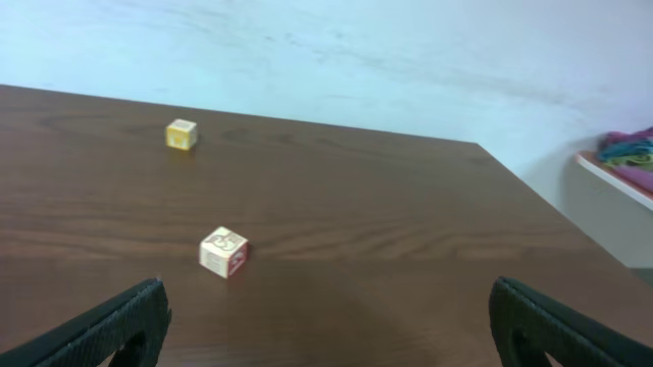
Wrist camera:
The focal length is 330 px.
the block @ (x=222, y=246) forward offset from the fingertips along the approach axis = 6.7 inches
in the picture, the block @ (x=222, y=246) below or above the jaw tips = Above
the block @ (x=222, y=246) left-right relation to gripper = Left
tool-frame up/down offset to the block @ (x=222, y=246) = Down: 4.0 inches
